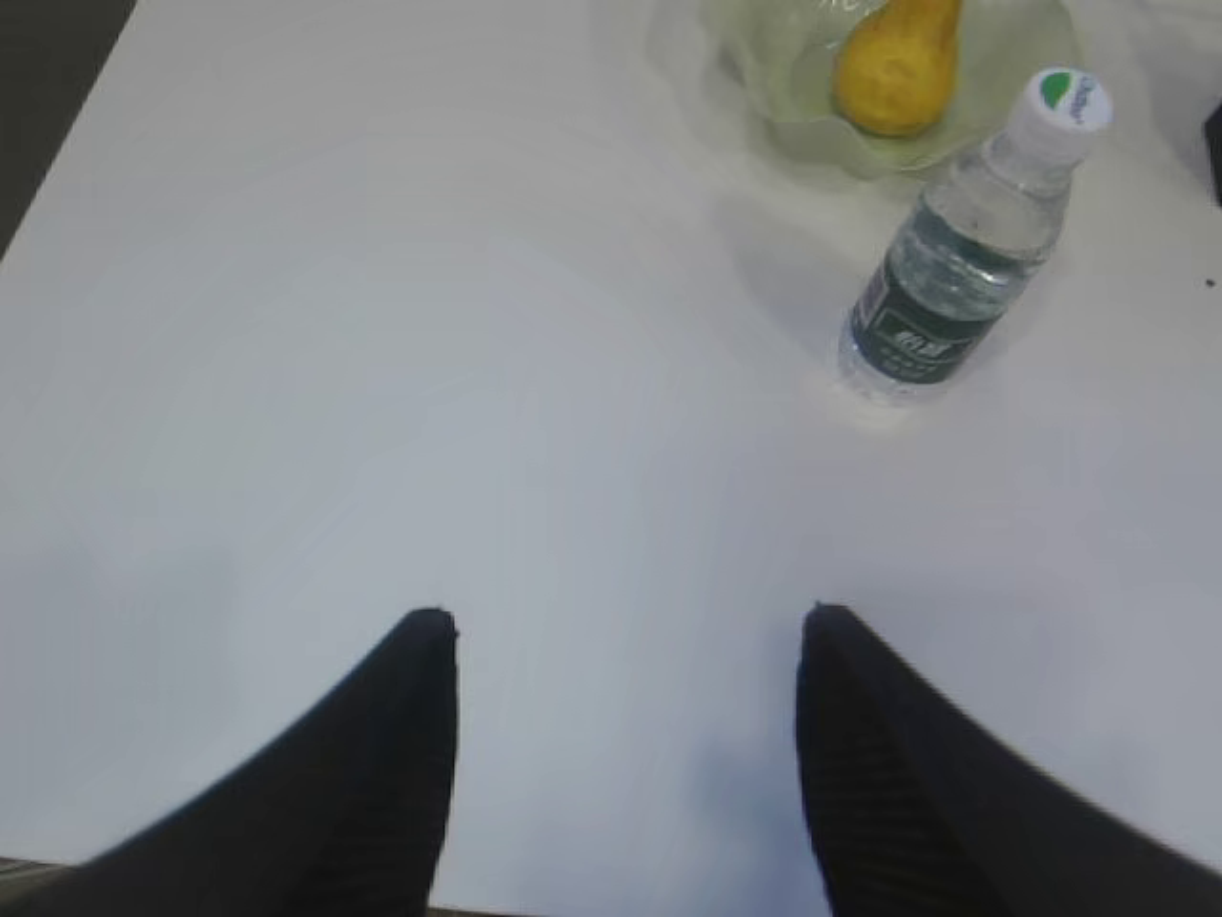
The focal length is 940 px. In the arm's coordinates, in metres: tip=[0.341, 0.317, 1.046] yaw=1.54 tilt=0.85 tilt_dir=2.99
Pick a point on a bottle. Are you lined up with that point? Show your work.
Bottle: pixel (982, 230)
Going straight down, the gripper lands at: (524, 833)
Offset right in the picture ~ 0.160 m
Offset up in the picture ~ 0.209 m
Picture right, in the arm's axes = (cos(yaw), sin(yaw)) = (cos(1.54), sin(1.54)) = (0.031, 1.000)
Picture up, in the arm's axes = (-sin(yaw), cos(yaw)) = (-1.000, 0.031)
Move = offset right * picture right + offset up * picture up = 0.160 * (0.031, 1.000) + 0.209 * (-1.000, 0.031) = (-0.204, 0.166) m
Target = tip + move = (0.341, 0.317) + (-0.204, 0.166) = (0.137, 0.483) m
Length of the move = sqrt((-0.204)**2 + 0.166**2) = 0.263 m
Lined up (within 0.02 m)? 0.263 >= 0.02, so no
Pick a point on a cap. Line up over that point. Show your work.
Cap: pixel (1062, 109)
Going straight down, the gripper lands at: (524, 833)
Offset right in the picture ~ 0.163 m
Offset up in the picture ~ 0.219 m
Picture right, in the arm's axes = (cos(yaw), sin(yaw)) = (cos(1.54), sin(1.54)) = (0.031, 1.000)
Picture up, in the arm's axes = (-sin(yaw), cos(yaw)) = (-1.000, 0.031)
Move = offset right * picture right + offset up * picture up = 0.163 * (0.031, 1.000) + 0.219 * (-1.000, 0.031) = (-0.214, 0.170) m
Target = tip + move = (0.341, 0.317) + (-0.214, 0.170) = (0.127, 0.487) m
Length of the move = sqrt((-0.214)**2 + 0.170**2) = 0.273 m
Lined up already (within 0.02 m)? 0.273 >= 0.02, so no
